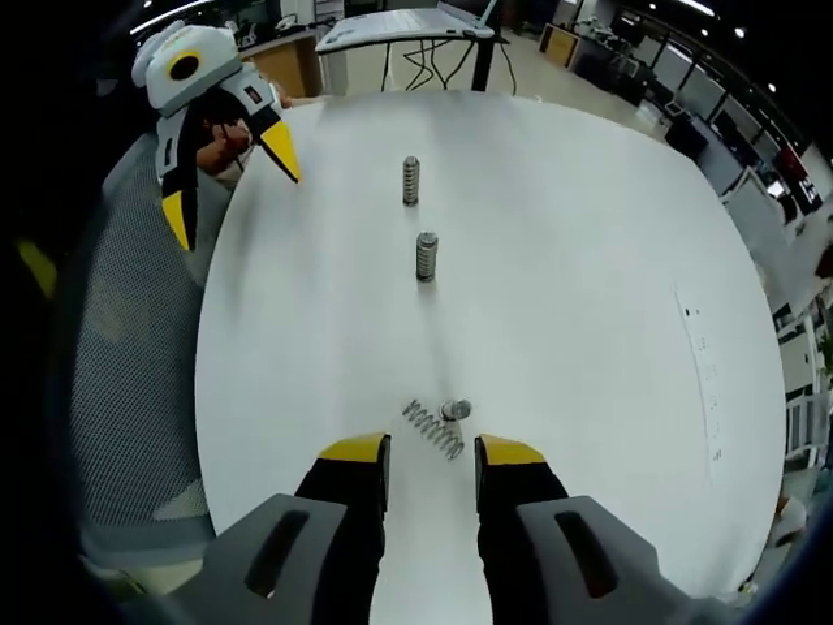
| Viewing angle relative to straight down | 22 deg |
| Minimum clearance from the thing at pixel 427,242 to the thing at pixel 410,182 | 8 cm |
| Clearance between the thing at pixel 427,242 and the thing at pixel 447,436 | 10 cm |
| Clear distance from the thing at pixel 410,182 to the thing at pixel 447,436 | 19 cm |
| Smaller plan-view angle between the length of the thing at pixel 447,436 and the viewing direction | 44 deg |
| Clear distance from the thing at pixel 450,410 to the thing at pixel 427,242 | 10 cm |
